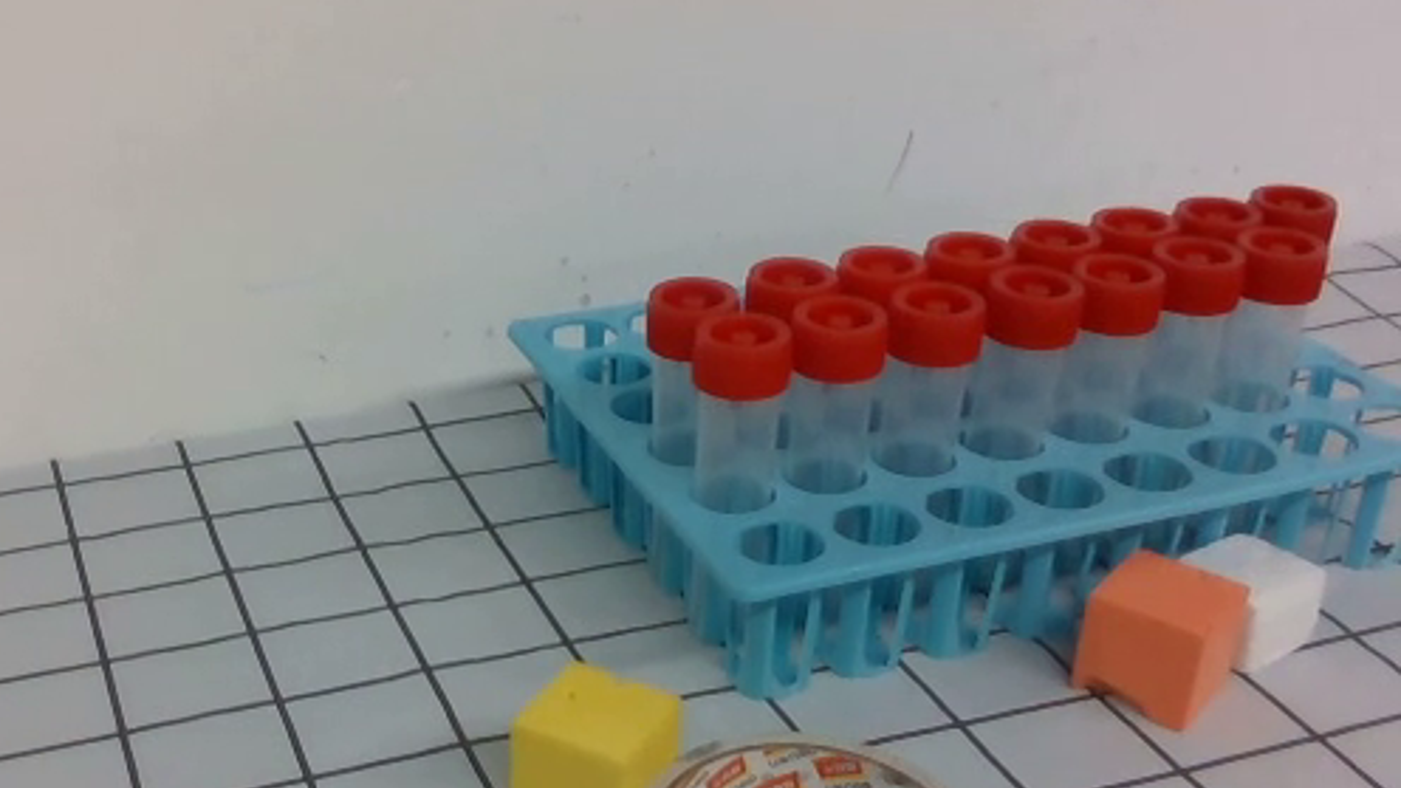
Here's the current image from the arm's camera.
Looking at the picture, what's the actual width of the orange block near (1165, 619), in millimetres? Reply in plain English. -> The true width of the orange block near (1165, 619) is 44 millimetres.
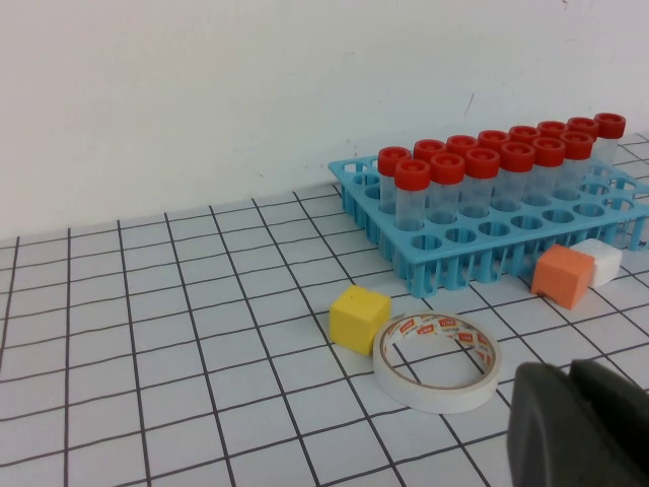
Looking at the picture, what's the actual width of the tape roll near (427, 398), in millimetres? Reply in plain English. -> The true width of the tape roll near (427, 398) is 88 millimetres.
